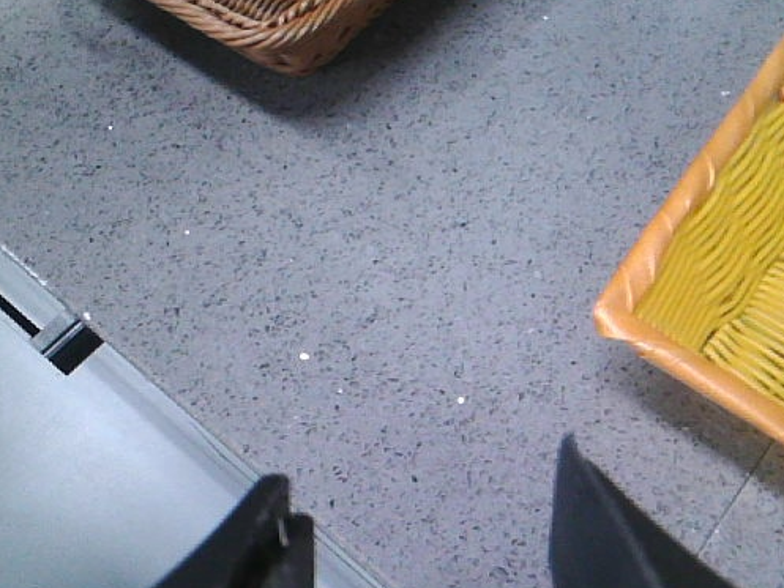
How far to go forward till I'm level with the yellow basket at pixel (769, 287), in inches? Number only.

8.7

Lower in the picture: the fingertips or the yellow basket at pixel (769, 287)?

the fingertips

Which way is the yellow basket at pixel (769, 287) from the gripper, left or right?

right

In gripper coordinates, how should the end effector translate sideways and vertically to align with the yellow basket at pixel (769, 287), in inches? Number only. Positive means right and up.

[5.9, -1.5]

